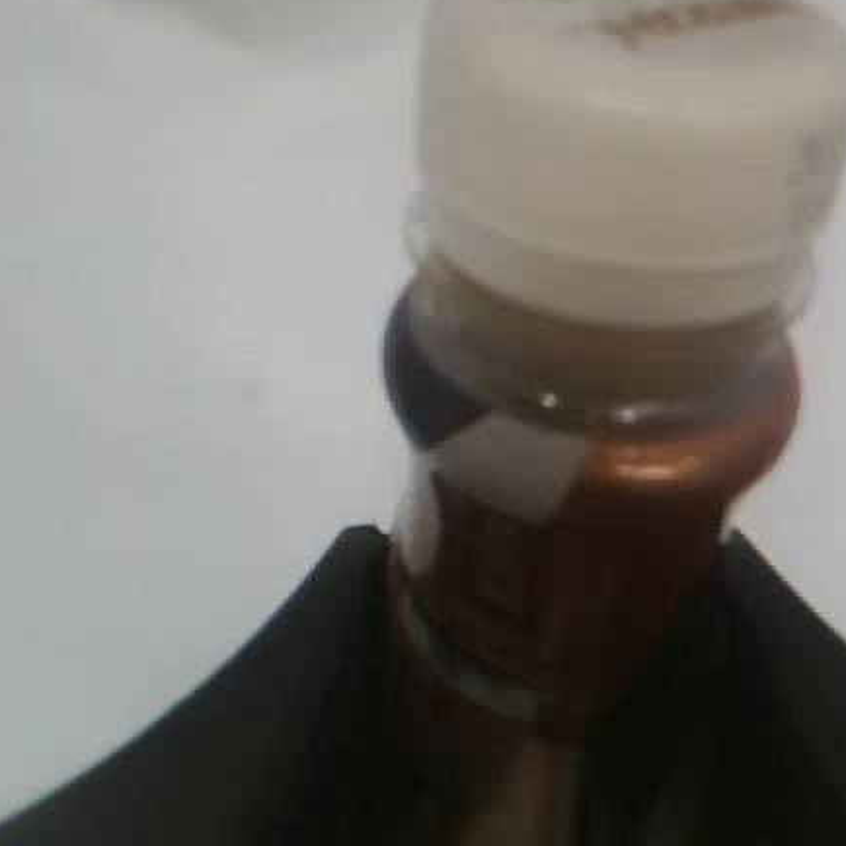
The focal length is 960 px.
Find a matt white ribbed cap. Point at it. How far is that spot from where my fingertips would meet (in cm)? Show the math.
Where the fingertips would meet: pixel (541, 599), depth ≈ 12.0 cm
Matt white ribbed cap: pixel (636, 123), depth ≈ 26.6 cm
Ahead = object depth - fingertip depth = 26.6 - 12.0 = 14.6 cm
Right of the fingertips ≈ 2.9 cm
Down from the fingertips ≈ -9.3 cm
Total distance = √(ahead² + right² + down²) = √(14.6² + 2.9² + (-9.3)²) = 17.6 cm
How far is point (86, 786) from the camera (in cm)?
6.9
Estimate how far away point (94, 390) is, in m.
0.289
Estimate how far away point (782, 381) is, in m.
0.285
